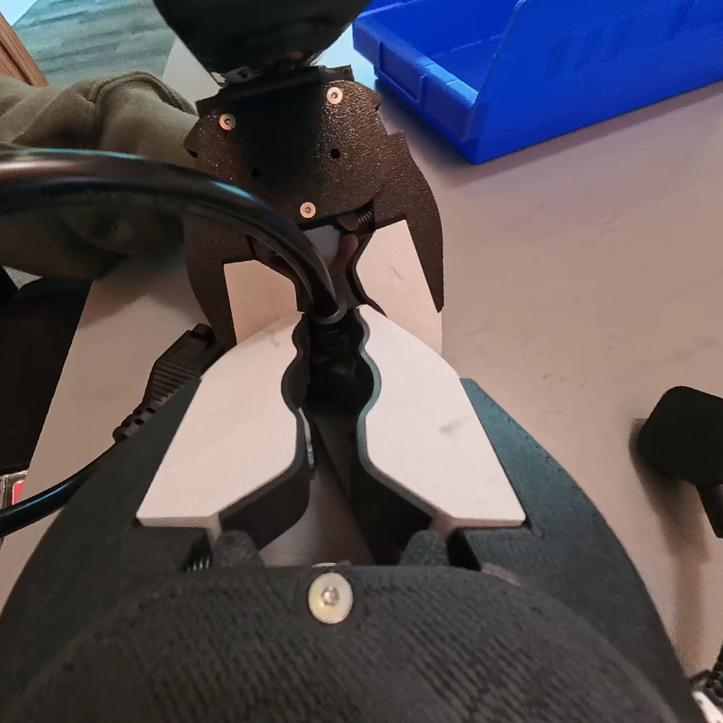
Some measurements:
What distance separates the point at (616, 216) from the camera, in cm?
25.4cm.
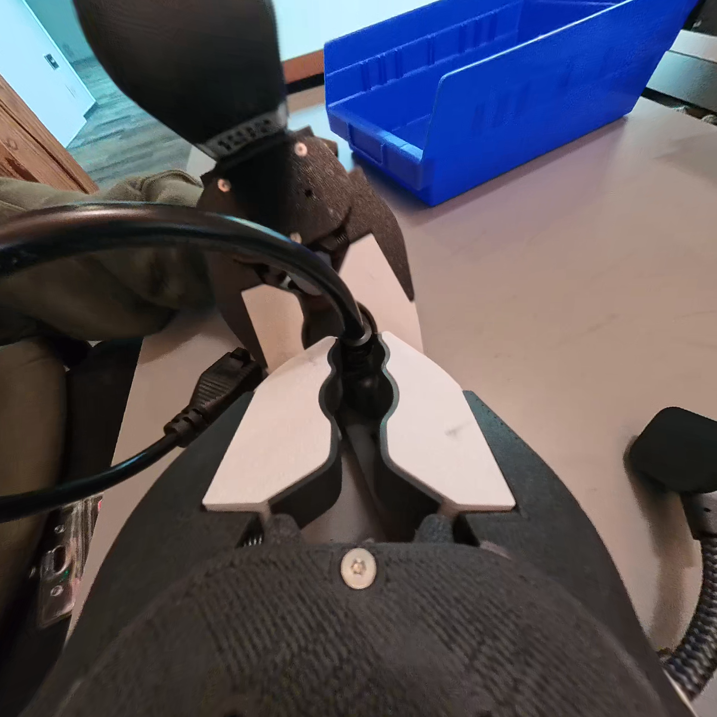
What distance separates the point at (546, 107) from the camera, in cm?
27.3cm.
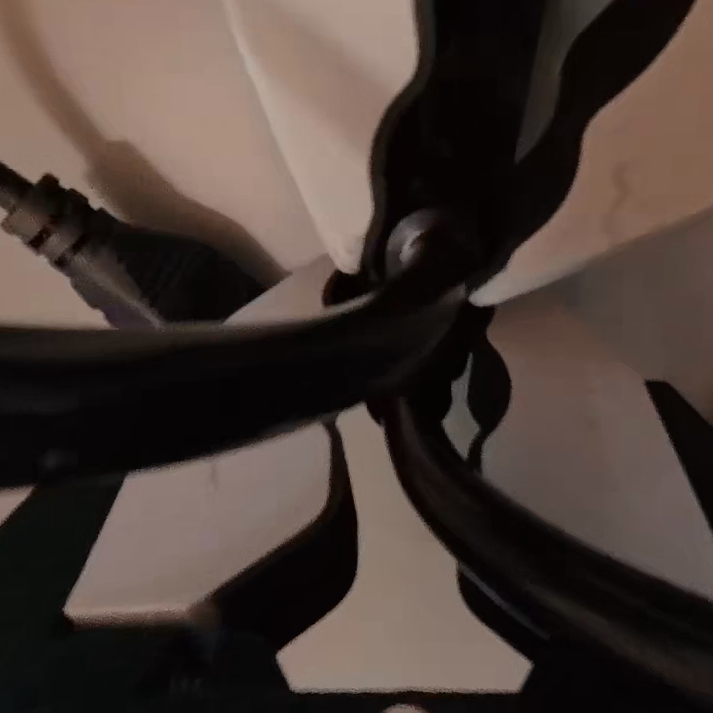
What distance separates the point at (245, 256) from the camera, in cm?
17.3cm.
